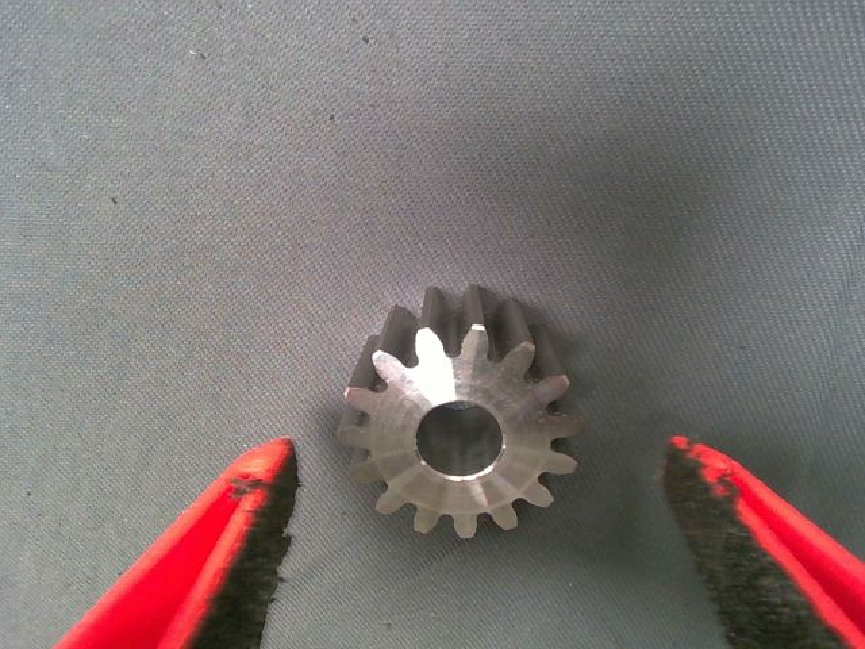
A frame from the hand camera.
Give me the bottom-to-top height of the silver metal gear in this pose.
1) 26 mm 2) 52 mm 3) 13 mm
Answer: 1) 26 mm
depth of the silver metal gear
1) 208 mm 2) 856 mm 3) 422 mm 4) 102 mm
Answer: 4) 102 mm
